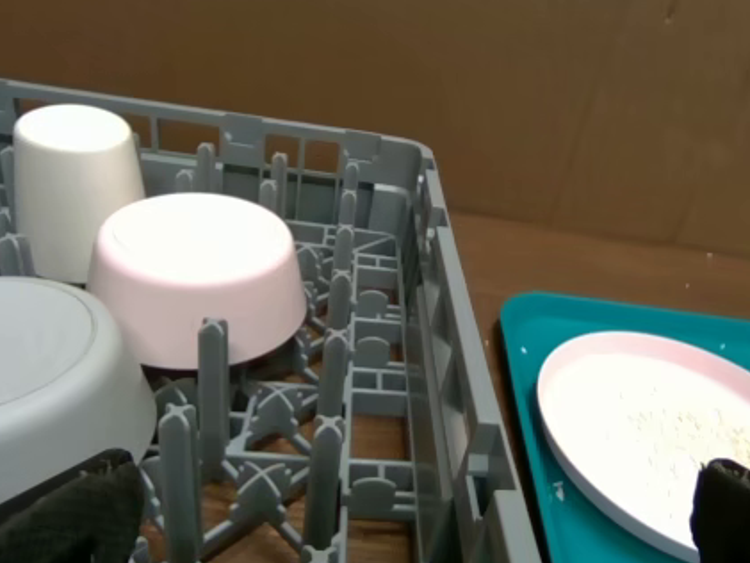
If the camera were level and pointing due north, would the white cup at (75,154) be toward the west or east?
west
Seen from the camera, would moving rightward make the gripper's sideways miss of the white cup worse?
yes
